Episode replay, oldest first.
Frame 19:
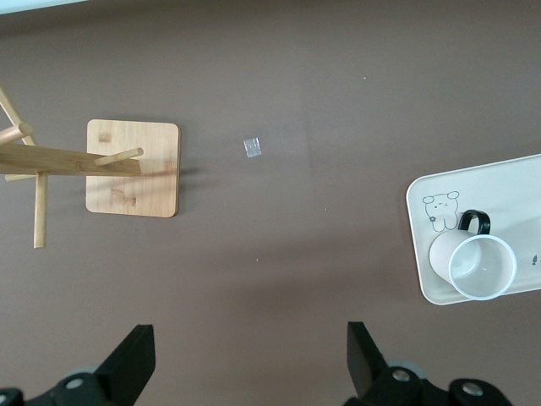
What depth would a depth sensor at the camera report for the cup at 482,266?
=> Roughly 0.54 m.
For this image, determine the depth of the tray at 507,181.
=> Around 0.53 m.
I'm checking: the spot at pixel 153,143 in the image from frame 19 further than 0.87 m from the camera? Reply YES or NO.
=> NO
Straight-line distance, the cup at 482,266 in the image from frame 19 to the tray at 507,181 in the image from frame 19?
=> About 0.15 m.
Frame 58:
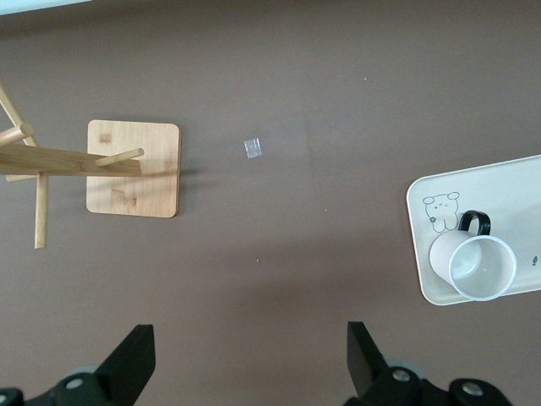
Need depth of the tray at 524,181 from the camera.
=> It's roughly 0.53 m from the lens.
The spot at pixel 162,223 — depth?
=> Estimated at 0.57 m.
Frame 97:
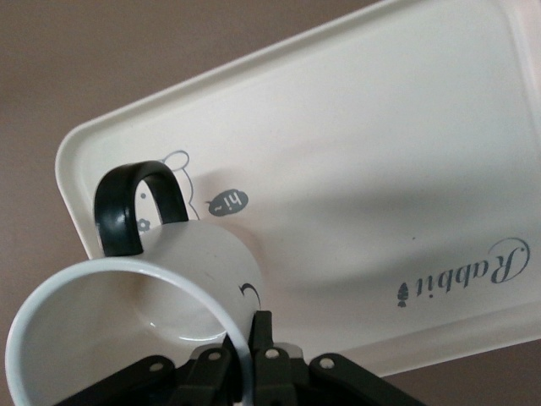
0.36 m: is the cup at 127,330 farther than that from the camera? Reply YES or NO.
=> NO
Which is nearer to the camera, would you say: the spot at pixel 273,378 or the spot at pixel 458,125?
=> Pretty sure it's the spot at pixel 273,378.
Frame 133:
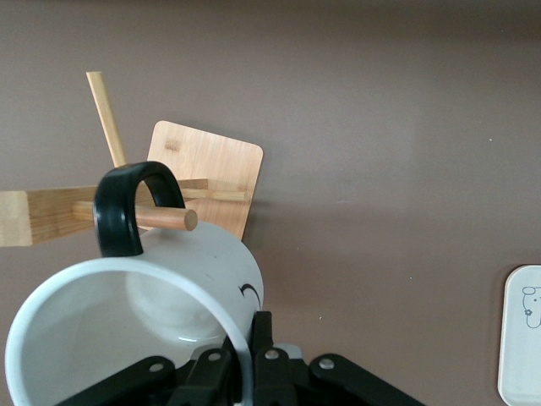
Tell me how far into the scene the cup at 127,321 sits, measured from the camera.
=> The camera is 0.19 m from the cup at 127,321.
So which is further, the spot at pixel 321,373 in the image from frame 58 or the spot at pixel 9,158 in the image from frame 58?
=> The spot at pixel 321,373 in the image from frame 58 lies farther out.
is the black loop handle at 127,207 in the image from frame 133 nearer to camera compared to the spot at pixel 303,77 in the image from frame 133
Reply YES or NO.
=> YES
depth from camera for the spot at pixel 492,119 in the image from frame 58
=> 0.53 m or so.
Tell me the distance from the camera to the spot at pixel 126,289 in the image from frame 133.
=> Depth: 0.19 m.
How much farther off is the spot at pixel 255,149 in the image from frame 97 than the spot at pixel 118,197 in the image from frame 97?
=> 0.09 m farther.
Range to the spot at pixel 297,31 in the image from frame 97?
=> I'd estimate 0.20 m.
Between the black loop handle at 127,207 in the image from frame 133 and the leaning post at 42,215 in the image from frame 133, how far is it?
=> ~0.06 m
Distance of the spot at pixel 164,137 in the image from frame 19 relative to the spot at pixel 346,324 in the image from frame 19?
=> It comes to 0.45 m.
